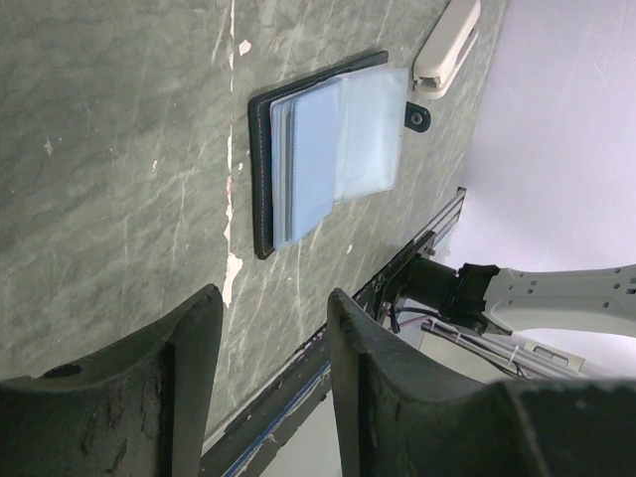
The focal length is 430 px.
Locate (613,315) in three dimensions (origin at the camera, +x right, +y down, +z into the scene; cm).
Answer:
(25.4, 6.6, 38.3)

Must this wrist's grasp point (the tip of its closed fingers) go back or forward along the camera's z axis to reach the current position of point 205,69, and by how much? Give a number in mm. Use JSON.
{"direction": "forward", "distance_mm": 41}

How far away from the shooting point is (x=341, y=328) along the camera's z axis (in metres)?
0.10

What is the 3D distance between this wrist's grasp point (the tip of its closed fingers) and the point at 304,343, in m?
0.27

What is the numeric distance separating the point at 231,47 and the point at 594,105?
67.7cm

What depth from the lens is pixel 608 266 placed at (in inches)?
29.69

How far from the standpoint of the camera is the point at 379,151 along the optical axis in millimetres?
327

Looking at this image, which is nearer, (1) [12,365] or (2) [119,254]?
(1) [12,365]

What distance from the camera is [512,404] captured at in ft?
0.11

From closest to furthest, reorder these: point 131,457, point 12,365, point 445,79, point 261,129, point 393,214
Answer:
point 131,457 → point 12,365 → point 261,129 → point 445,79 → point 393,214

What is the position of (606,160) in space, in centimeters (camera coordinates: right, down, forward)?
(45.2, -12.2, 69.7)

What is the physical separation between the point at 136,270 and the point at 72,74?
8.9 cm

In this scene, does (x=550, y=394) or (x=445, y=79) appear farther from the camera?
(x=445, y=79)

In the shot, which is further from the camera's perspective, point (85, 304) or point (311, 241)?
point (311, 241)

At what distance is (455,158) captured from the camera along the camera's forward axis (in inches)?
26.96

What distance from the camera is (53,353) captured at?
169mm

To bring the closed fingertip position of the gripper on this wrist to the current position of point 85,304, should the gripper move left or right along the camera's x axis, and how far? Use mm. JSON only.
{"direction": "left", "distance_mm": 83}

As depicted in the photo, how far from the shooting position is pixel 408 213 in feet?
1.83

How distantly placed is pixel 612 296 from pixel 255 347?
0.32 meters

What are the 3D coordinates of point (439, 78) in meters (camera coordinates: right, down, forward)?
(0.109, -0.144, 0.392)

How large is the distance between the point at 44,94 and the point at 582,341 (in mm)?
926

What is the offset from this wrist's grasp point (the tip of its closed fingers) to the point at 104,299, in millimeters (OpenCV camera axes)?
(-79, 9, 35)

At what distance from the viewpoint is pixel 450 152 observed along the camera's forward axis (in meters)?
0.65

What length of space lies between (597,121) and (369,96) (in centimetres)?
55.6

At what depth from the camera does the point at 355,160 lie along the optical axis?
0.32 m

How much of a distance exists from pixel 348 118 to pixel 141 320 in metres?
0.19

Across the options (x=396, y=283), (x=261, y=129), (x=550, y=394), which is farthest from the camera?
(x=396, y=283)
